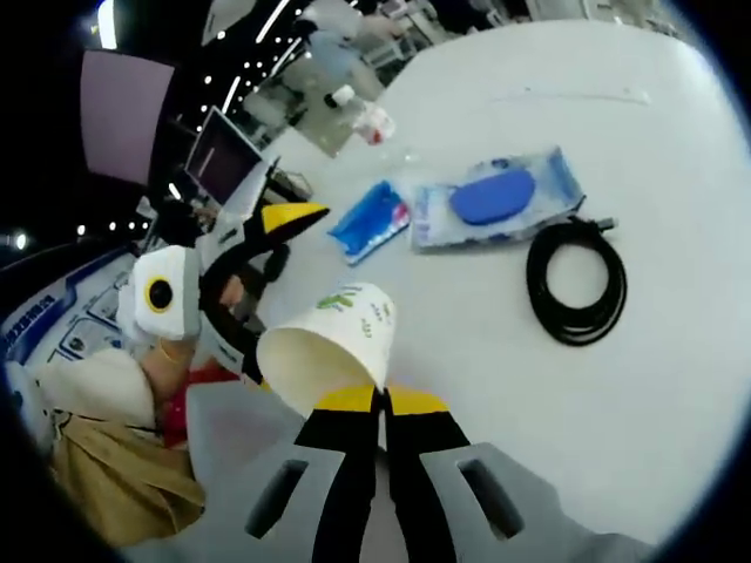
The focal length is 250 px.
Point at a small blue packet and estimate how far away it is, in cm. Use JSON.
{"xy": [379, 216], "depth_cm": 37.3}
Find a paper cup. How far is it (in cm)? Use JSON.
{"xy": [350, 351], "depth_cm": 10.6}
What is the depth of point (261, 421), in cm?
26.1
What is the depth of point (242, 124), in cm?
367.3
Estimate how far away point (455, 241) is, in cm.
26.9
